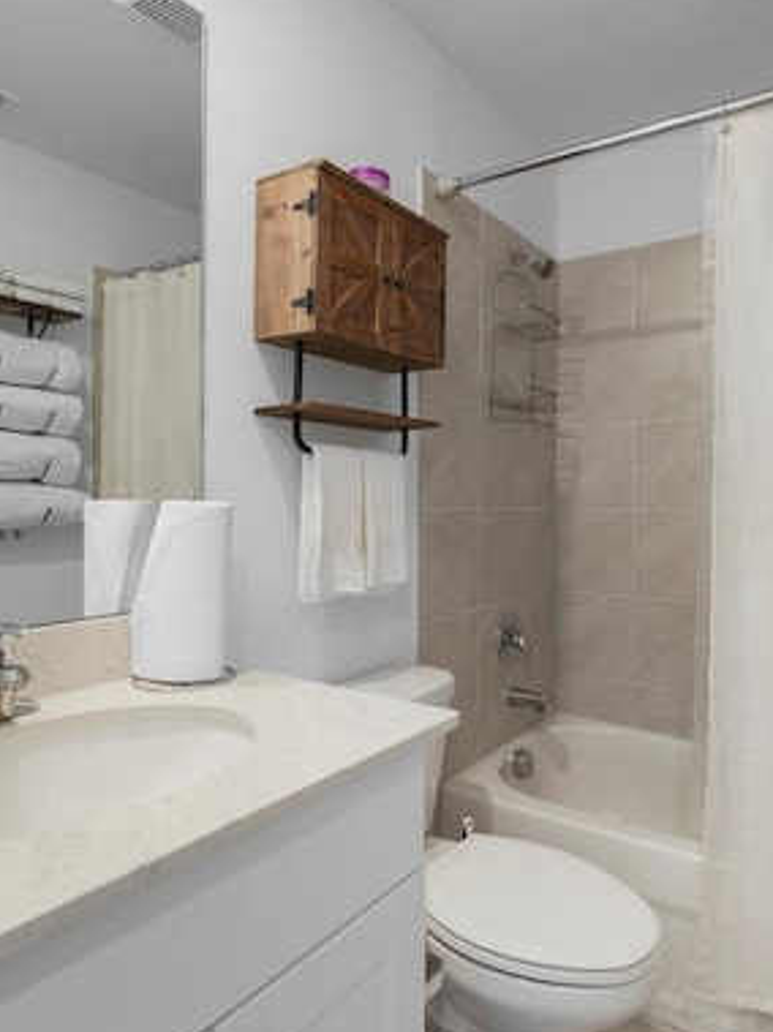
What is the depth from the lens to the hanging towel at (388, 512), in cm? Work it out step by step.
Edges: (383, 451), (386, 590)
Real size across the view ~ 31.9 cm
Size in pixels = sqrt((386 - 383)**2 + (590 - 451)**2) = 139 px
Focal length ~ 690 px
Depth = focal length * real size / size in pixels = 690 * 31.9 / 139 = 158.4 cm
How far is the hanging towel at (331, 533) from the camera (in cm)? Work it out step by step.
Edges: (332, 445), (332, 597)
Real size across the view ~ 32.2 cm
Size in pixels = 597 - 445 = 152 px
Depth = focal length * real size / size in pixels = 690 * 32.2 / 152 = 146.2 cm
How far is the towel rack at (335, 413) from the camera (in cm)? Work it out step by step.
Edges: (254, 409), (410, 446)
Real size across the view ~ 33.6 cm
Size in pixels = sqrt((410 - 254)**2 + (446 - 409)**2) = 160 px
Depth = focal length * real size / size in pixels = 690 * 33.6 / 160 = 144.9 cm
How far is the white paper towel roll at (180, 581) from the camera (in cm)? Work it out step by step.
Edges: (179, 500), (176, 686)
Real size across the view ~ 29.4 cm
Size in pixels = sqrt((179 - 176)**2 + (686 - 500)**2) = 186 px
Depth = focal length * real size / size in pixels = 690 * 29.4 / 186 = 109.1 cm
